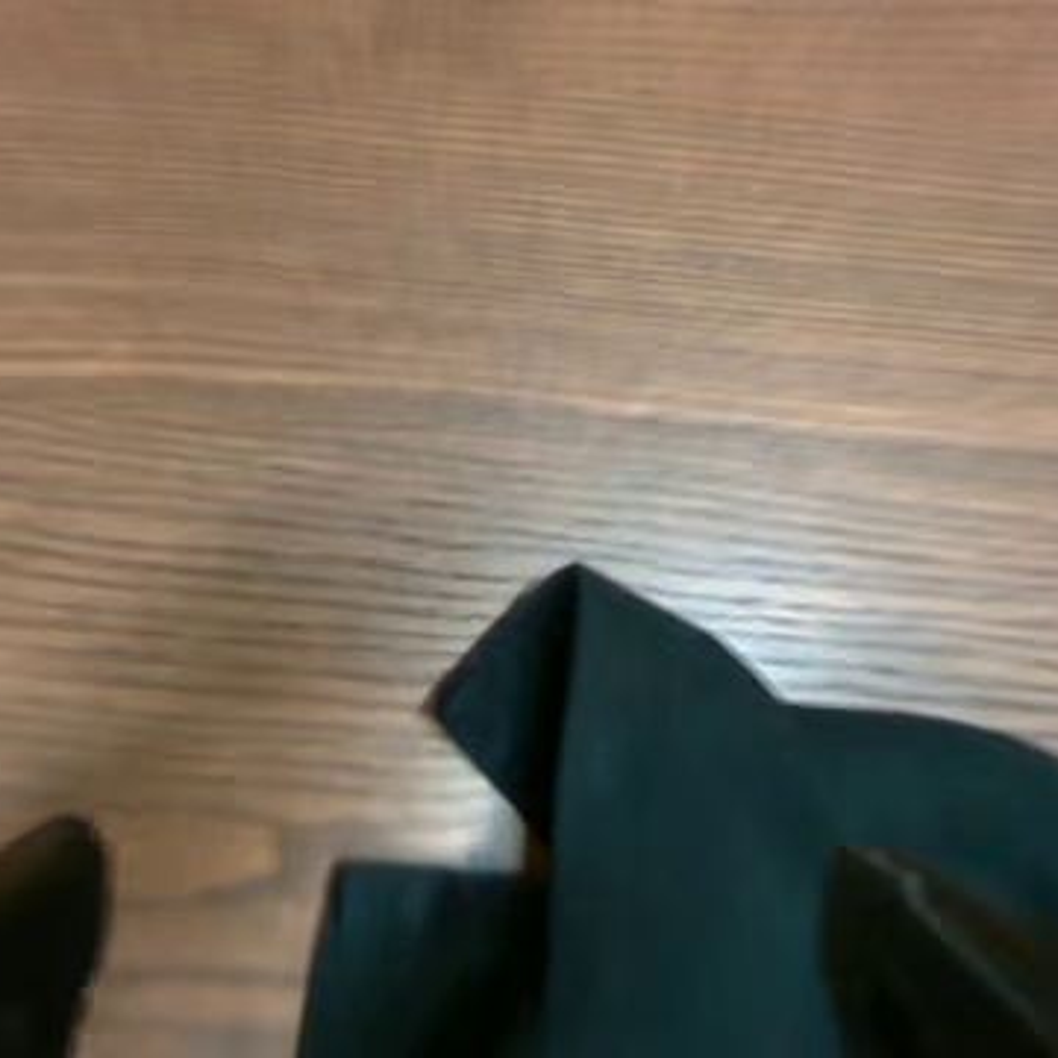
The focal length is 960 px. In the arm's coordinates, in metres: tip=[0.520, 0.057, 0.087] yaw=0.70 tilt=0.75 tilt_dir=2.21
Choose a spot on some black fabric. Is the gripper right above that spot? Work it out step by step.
Black fabric: at (695, 792)
Spot straight below the gripper: (439, 846)
Error right in the image ~ 0.045 m
Error up in the image ~ 0.009 m
Image right, in the arm's axes = (cos(yaw), sin(yaw)) = (cos(0.70), sin(0.70)) = (0.765, 0.644)
Image up, in the arm's axes = (-sin(yaw), cos(yaw)) = (-0.644, 0.765)
Move = error right * image right + error up * image up = 0.045 * (0.765, 0.644) + 0.009 * (-0.644, 0.765) = (0.029, 0.036) m
Target = tip + move = (0.520, 0.057) + (0.029, 0.036) = (0.549, 0.093) m
Distance to move = sqrt(0.029**2 + 0.036**2) = 0.046 m
Lined up (within 0.02 m)? 0.046 >= 0.02, so no
